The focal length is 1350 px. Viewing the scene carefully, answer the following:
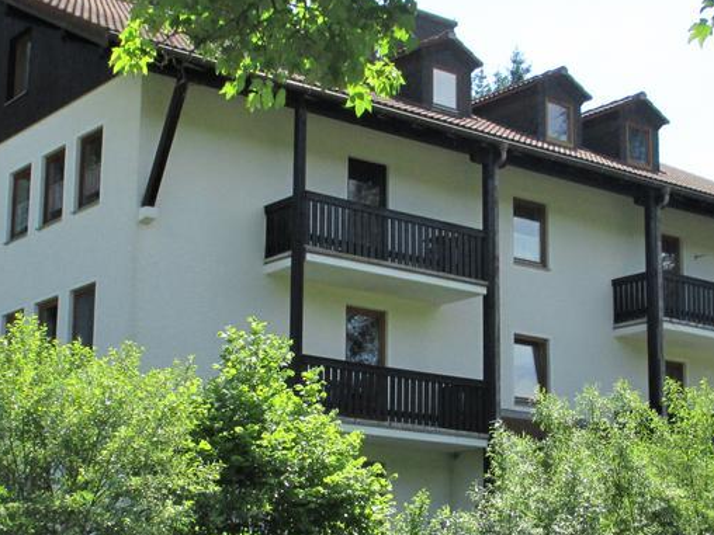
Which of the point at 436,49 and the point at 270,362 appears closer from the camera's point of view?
the point at 270,362

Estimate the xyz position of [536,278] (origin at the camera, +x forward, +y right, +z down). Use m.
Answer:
(27.63, 3.65, 0.24)

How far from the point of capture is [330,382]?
22.6 metres

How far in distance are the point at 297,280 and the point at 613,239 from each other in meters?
9.85

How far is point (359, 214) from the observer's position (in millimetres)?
23542

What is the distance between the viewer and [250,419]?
582 inches

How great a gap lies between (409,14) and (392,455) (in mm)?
16035

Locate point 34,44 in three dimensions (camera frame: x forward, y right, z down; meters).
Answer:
(26.01, -6.14, -4.23)

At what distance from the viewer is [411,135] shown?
82.5ft

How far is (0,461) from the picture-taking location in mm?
12974

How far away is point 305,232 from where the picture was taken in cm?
2258

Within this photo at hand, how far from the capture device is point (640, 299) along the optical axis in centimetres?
2835

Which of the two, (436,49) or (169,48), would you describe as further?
(436,49)

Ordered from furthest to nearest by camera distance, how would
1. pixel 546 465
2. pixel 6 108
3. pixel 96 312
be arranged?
1. pixel 6 108
2. pixel 96 312
3. pixel 546 465

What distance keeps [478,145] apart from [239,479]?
12407mm

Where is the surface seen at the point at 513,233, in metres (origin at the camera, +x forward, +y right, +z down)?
(27.74, 3.20, -0.67)

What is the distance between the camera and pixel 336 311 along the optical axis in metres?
24.4

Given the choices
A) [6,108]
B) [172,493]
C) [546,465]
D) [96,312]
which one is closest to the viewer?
[172,493]

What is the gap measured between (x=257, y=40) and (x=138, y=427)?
18.0 feet

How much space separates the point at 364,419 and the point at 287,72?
13946 millimetres

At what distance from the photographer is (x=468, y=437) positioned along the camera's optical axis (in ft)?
78.2

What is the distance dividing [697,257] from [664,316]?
3295mm

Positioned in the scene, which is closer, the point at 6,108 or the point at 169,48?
the point at 169,48
